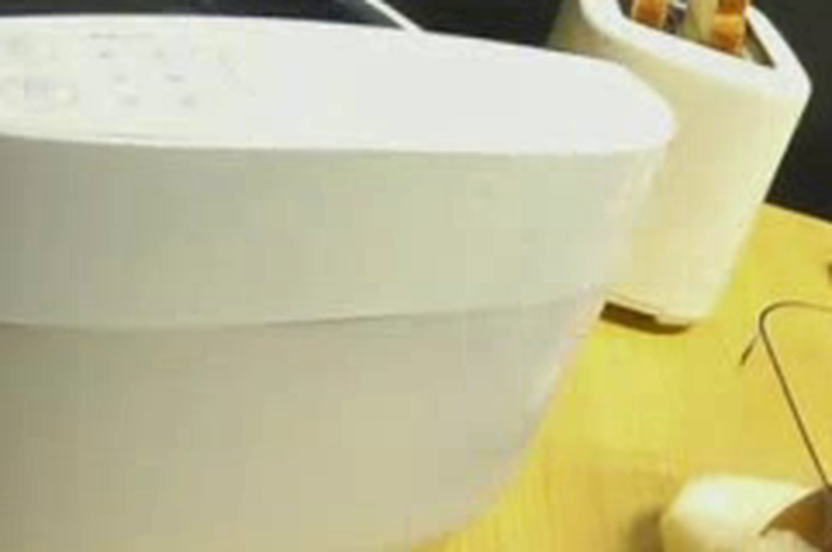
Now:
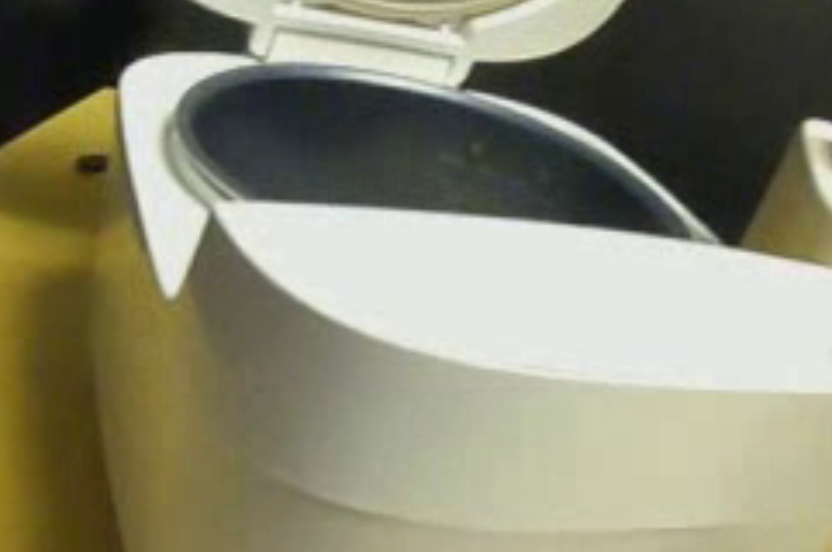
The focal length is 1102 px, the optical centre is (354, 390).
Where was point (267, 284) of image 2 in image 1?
out of view
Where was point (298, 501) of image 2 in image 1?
out of view
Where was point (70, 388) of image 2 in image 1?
out of view
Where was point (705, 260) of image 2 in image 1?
[379, 44]
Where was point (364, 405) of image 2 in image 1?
out of view
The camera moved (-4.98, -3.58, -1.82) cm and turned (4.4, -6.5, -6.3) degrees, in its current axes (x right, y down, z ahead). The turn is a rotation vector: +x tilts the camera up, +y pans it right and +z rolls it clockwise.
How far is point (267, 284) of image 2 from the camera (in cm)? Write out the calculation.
Match in image 1: out of view, so can't triangulate
Depth by eye ~ 23.6 cm
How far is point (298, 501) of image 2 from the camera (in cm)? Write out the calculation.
Match in image 1: out of view, so can't triangulate
Depth by eye ~ 26.1 cm
